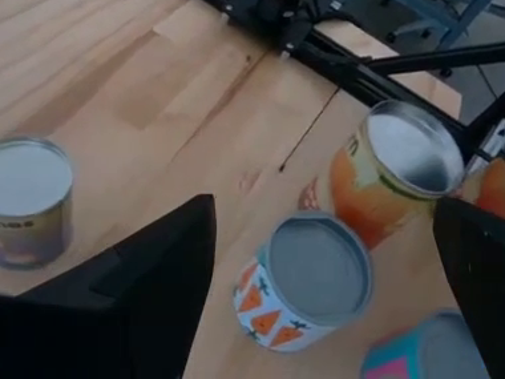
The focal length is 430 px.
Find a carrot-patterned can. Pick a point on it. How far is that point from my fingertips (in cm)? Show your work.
Where the fingertips would meet: pixel (332, 218), depth ≈ 11.0 cm
Carrot-patterned can: pixel (303, 287), depth ≈ 23.0 cm
Forward = object depth − fingertip depth = 23.0 − 11.0 = 12.0 cm
Right of the fingertips ≈ -0.4 cm
Down from the fingertips ≈ 5.8 cm
Distance = √(forward² + right² + down²) = √(12.0² + (-0.4)² + 5.8²) = 13.3 cm
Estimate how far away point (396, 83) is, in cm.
72.4
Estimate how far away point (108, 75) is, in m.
0.517
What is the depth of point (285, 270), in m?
0.232
